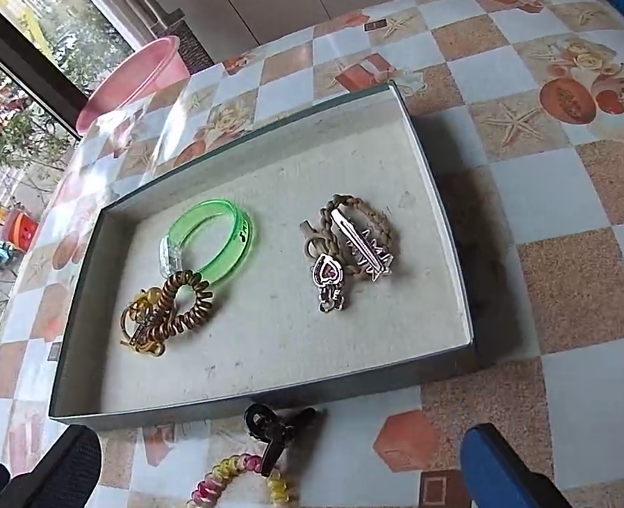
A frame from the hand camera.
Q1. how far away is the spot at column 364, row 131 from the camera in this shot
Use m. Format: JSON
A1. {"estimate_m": 0.325}

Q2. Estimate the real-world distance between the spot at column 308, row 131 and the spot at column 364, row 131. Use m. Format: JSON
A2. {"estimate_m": 0.043}

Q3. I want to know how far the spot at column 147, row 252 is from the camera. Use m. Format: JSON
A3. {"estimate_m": 0.361}

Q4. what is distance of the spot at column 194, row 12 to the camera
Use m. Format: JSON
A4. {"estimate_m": 1.348}

